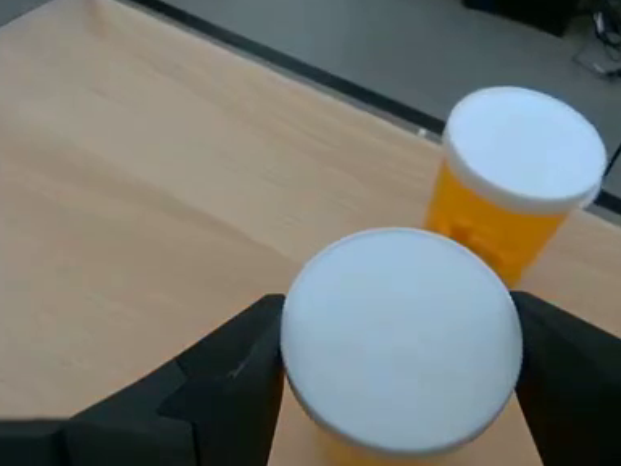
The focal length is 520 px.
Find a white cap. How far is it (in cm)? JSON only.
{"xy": [399, 339], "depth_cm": 9.1}
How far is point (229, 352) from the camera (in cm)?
7.6
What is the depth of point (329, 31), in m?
2.03
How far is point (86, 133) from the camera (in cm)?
22.0
